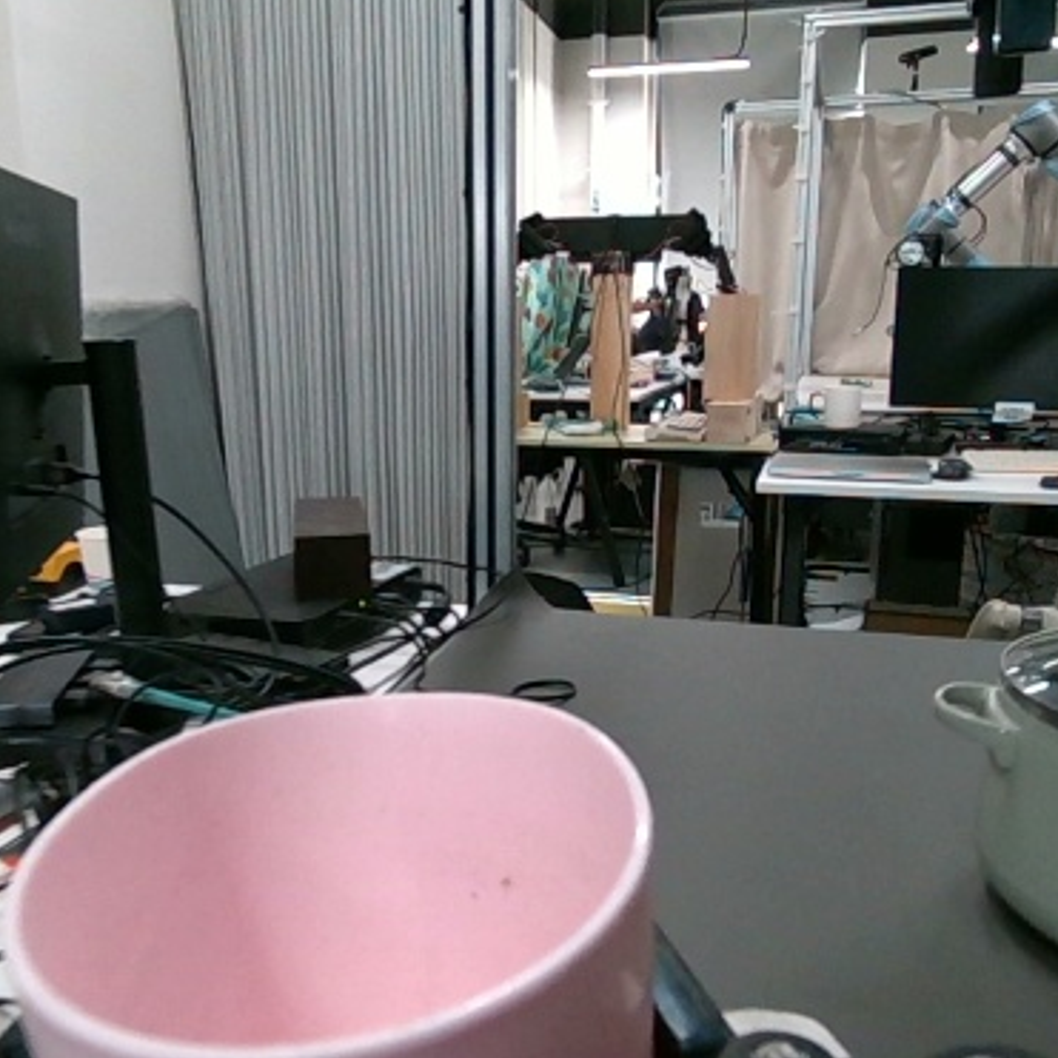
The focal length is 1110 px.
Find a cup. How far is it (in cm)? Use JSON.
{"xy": [329, 945], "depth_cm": 14.4}
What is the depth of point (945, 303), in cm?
248.1
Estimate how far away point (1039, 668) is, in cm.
62.8
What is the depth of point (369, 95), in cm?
236.1
